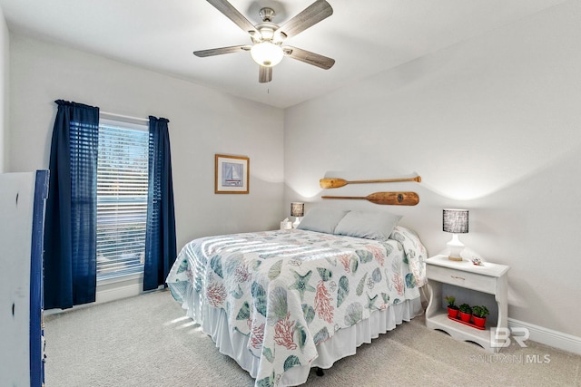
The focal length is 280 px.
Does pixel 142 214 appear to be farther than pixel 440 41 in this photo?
Yes

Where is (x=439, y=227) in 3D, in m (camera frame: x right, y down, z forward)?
(1.57, 0.35, 2.92)

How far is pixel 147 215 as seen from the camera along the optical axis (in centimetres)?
335

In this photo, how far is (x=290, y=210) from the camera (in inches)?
179

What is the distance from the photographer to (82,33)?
8.58 feet

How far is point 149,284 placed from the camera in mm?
3350

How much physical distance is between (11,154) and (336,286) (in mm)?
3189

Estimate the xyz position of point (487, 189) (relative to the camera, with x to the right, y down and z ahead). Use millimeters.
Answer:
(1844, -34, 2596)

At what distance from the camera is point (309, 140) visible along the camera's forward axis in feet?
14.6

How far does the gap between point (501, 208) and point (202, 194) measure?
11.2 feet

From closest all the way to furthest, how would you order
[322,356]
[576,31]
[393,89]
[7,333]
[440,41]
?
1. [7,333]
2. [322,356]
3. [576,31]
4. [440,41]
5. [393,89]

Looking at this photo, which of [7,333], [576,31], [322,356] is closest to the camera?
[7,333]

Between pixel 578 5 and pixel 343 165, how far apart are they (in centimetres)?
254

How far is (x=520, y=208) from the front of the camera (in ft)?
7.91

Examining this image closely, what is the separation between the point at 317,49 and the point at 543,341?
10.8 feet

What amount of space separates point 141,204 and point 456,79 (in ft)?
12.4

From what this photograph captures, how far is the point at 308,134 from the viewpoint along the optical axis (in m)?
4.46

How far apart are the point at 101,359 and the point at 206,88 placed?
3294 millimetres

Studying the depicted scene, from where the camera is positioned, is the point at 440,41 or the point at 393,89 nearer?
the point at 440,41

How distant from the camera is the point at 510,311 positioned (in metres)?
2.46

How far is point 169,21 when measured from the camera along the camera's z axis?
2430mm

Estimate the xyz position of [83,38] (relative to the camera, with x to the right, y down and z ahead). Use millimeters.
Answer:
(-2009, -1510, 2703)

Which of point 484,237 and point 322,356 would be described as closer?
point 322,356
